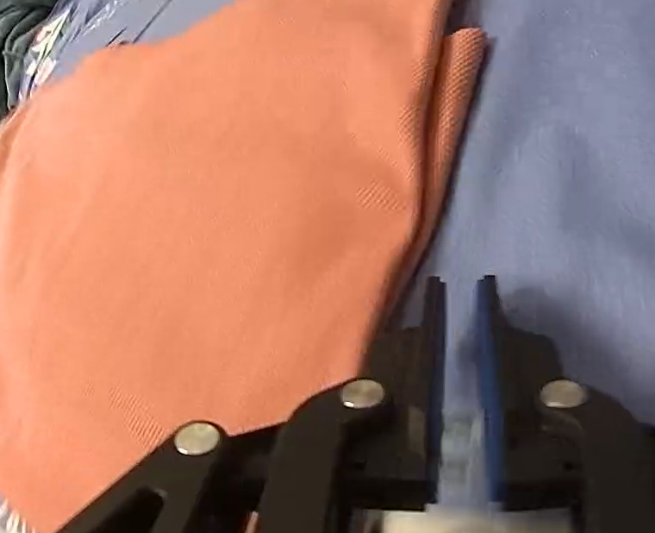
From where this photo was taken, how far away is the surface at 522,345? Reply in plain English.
That's 0.097 meters.
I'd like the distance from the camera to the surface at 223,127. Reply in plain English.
Depth: 0.221 meters.
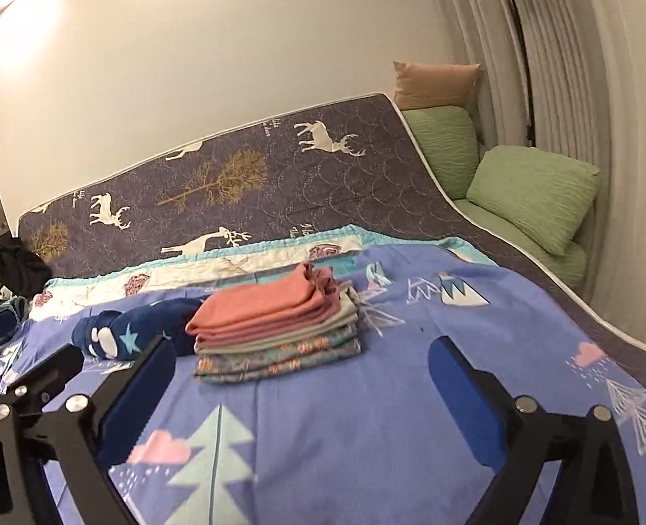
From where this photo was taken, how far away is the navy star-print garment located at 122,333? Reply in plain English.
That's 0.479 meters.
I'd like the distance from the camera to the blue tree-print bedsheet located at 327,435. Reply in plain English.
Depth: 0.282 meters.
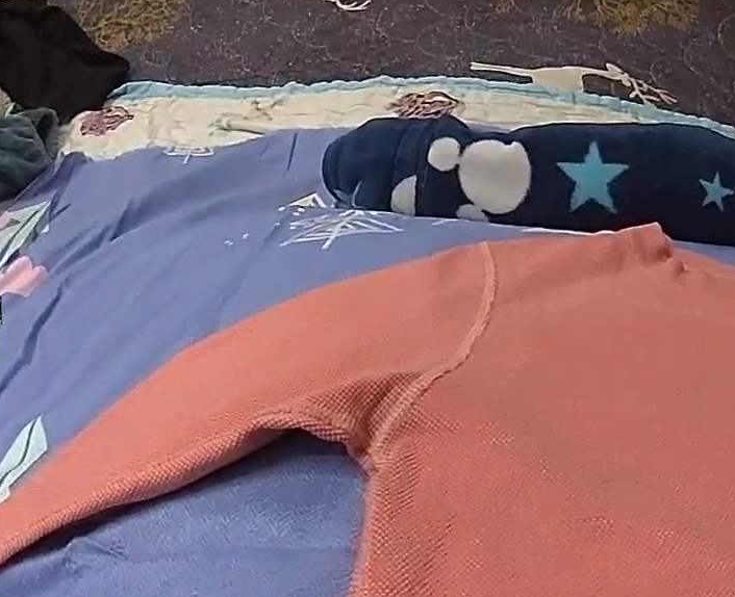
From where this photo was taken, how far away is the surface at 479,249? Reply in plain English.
That's 0.350 meters.
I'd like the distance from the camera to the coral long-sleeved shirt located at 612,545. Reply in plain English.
Depth: 0.174 meters.
